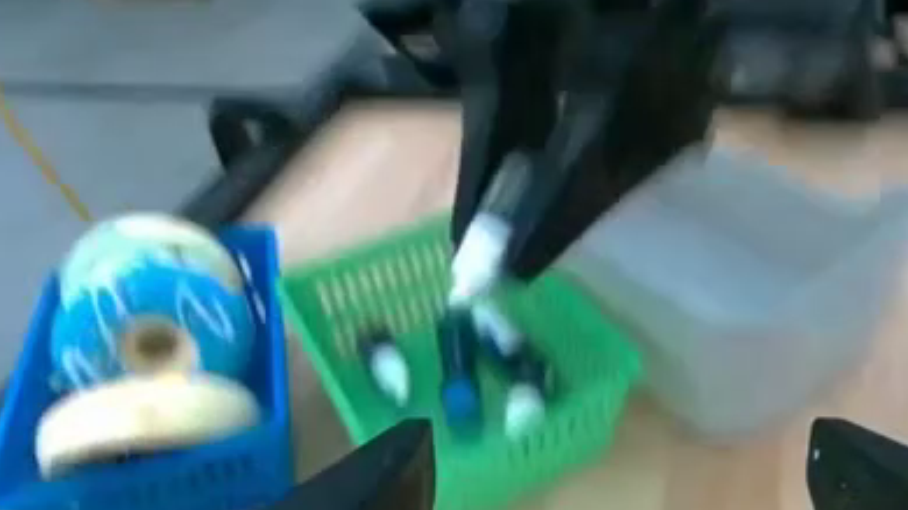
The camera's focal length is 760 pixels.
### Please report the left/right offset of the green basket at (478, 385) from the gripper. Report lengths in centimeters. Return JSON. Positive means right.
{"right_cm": -4.6}

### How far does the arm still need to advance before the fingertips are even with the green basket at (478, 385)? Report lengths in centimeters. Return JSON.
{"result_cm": 23.4}

